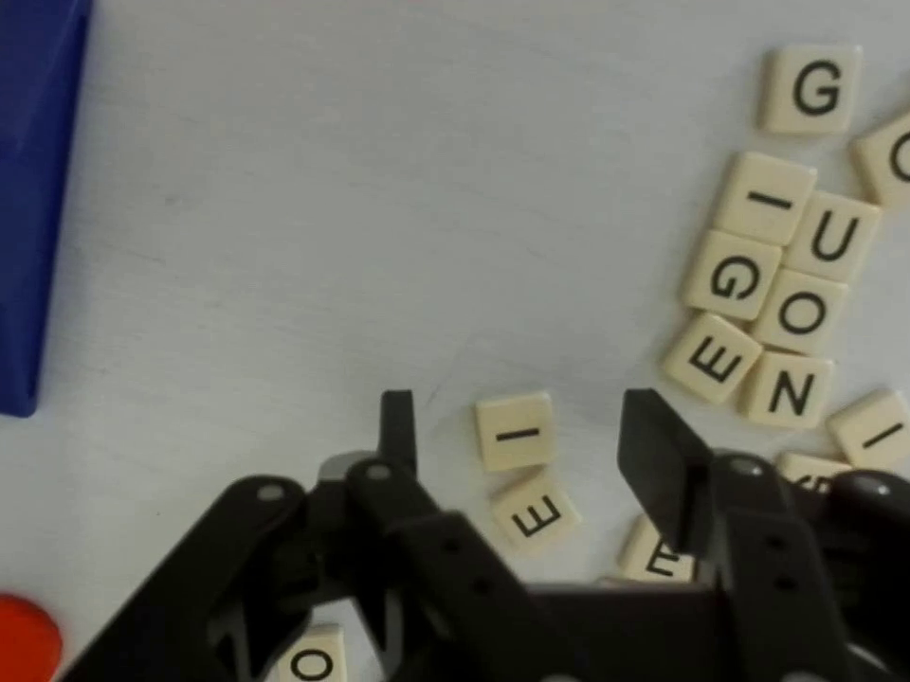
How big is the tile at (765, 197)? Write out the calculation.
Physical size ≈ 1.9 cm
Endpoints: (753, 239), (777, 158)
Size in pixels = √((777 − 753)² + (239 − 158)²) = 84 px
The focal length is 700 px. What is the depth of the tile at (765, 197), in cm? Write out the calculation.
Distance from the camera = focal length × physical size ÷ size in pixels = 700 × 1.9 ÷ 84 = 15.8 cm
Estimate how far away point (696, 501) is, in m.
0.131
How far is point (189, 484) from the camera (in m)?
0.183
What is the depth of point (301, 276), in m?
0.167
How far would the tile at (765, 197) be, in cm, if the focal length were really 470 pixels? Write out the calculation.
Distance from the camera = focal length × physical size ÷ size in pixels = 470 × 1.9 ÷ 84 = 10.6 cm
